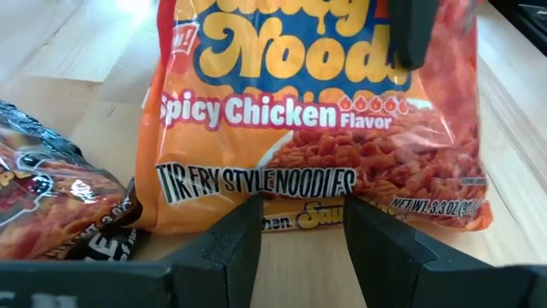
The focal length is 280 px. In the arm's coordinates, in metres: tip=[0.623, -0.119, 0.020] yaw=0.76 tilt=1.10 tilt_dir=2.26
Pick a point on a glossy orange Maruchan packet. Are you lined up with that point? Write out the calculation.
Glossy orange Maruchan packet: pixel (291, 116)
Where the gripper would land if lowered straight down: (301, 205)
Offset right in the picture ≈ -0.010 m
Offset up in the picture ≈ 0.010 m
Picture right, in the arm's axes = (cos(yaw), sin(yaw)) = (cos(0.76), sin(0.76)) = (0.725, 0.689)
Picture up, in the arm's axes = (-sin(yaw), cos(yaw)) = (-0.689, 0.725)
Move = offset right * picture right + offset up * picture up = -0.010 * (0.725, 0.689) + 0.010 * (-0.689, 0.725) = (-0.014, 0.000) m
Goal = tip + move = (0.623, -0.119) + (-0.014, 0.000) = (0.609, -0.119) m
Distance to move = sqrt((-0.014)^2 + 0.000^2) = 0.014 m
Lined up (within 0.02 m)? 0.014 < 0.02, so yes
